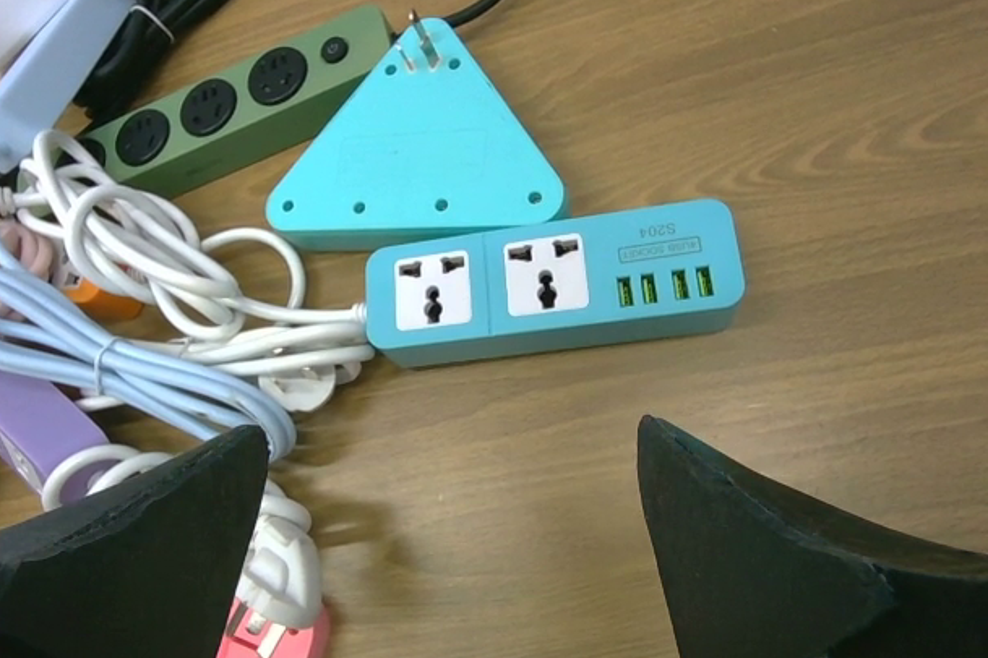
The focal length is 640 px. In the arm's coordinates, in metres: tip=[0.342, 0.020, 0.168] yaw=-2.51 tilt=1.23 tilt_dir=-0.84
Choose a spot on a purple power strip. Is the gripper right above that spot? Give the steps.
Purple power strip: at (23, 414)
Spot straight below the gripper: (555, 504)
Offset right in the picture ≈ -0.251 m
Offset up in the picture ≈ 0.046 m
Picture right, in the arm's axes = (cos(yaw), sin(yaw)) = (cos(-2.51), sin(-2.51)) = (-0.807, -0.590)
Picture up, in the arm's axes = (-sin(yaw), cos(yaw)) = (0.590, -0.807)
Move = offset right × picture right + offset up × picture up = -0.251 × (-0.807, -0.590) + 0.046 × (0.590, -0.807) = (0.230, 0.111) m
New position = tip + move = (0.342, 0.020) + (0.230, 0.111) = (0.572, 0.131) m
Distance to move = √(0.230² + 0.111²) = 0.255 m
Lined up (within 0.02 m)? 0.255 ≥ 0.02, so no
